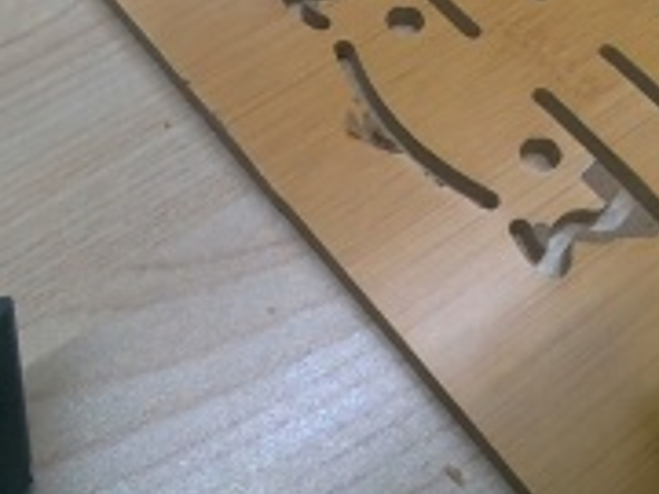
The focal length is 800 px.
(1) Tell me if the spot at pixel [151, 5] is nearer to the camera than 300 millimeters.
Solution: Yes
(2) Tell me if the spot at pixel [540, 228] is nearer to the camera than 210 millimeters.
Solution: Yes
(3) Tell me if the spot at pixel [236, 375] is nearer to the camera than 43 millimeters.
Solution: No
